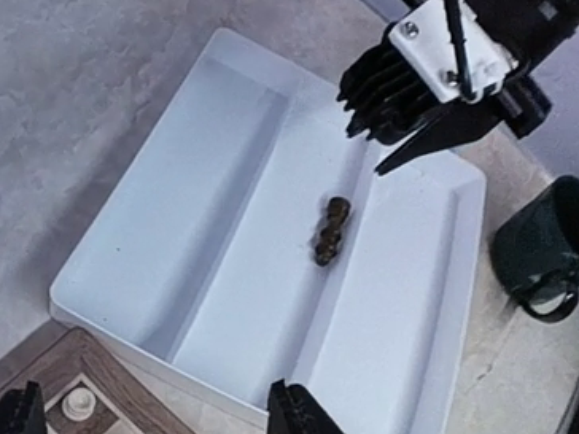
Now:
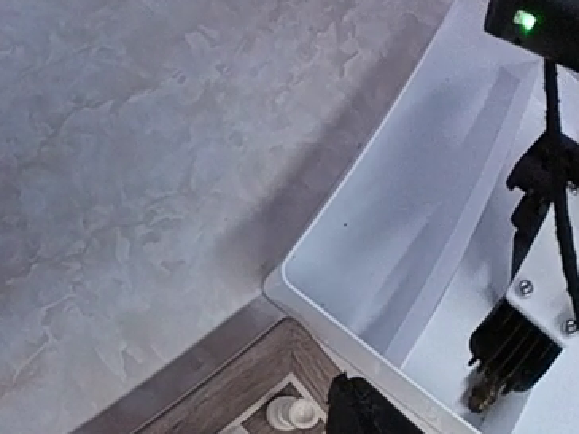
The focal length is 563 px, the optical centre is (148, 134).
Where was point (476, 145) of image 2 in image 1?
[264, 172]
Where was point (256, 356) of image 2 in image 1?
[49, 360]
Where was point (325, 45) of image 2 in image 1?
[119, 97]
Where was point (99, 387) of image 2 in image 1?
out of view
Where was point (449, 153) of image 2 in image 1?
[236, 181]
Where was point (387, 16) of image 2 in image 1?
[181, 66]
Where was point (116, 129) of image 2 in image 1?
out of view
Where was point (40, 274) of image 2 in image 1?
out of view
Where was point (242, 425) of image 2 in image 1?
hidden
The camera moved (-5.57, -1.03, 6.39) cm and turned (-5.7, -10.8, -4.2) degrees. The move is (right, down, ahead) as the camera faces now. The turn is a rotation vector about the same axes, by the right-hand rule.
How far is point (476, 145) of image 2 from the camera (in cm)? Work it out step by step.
Same point in image 1: (264, 172)
Lens distortion: too large to triangulate
Estimated depth ≈ 33.3 cm
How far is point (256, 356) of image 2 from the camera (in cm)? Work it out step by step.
Same point in image 1: (49, 360)
Lens distortion: too large to triangulate
Estimated depth ≈ 24.2 cm
